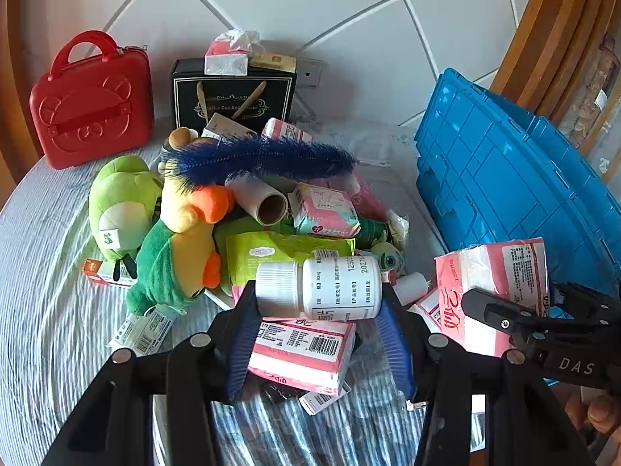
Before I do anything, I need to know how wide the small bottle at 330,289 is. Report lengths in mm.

~26 mm

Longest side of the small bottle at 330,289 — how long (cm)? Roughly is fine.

~5 cm

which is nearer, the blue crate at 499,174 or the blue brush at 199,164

the blue brush

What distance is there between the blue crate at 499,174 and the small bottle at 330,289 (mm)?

~379 mm

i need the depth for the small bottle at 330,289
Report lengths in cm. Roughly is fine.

~10 cm

